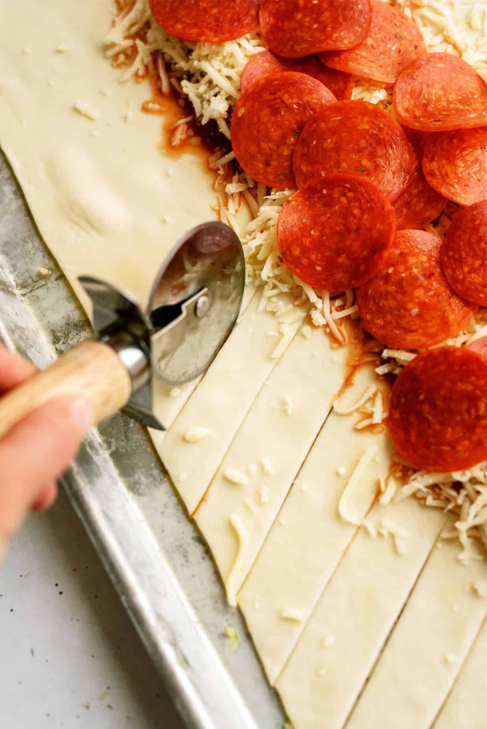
I'd like the real length of the circular metal blade, please. Report lengths in cm.
5.7 cm.
Give me the width of the pepperoni slice at (x=412, y=296), please. Report lengths in cm.
4.1 cm.
